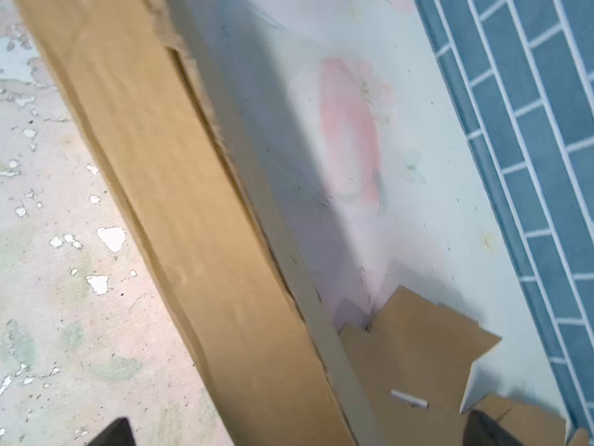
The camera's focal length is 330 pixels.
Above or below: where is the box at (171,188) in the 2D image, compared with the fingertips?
In the 2D image, the box at (171,188) is above the fingertips.
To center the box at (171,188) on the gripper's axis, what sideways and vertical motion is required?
Move the gripper 0.047 meters to the left and 0.045 meters up.
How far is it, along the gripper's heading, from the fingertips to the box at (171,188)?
0.067 meters from the fingertips.
